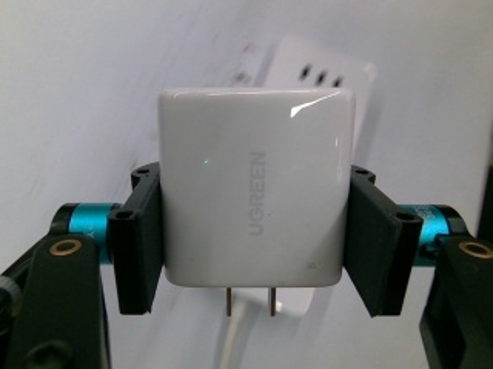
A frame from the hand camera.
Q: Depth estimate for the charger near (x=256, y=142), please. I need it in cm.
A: 8.5cm.
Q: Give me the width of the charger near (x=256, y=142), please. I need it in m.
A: 0.049m.
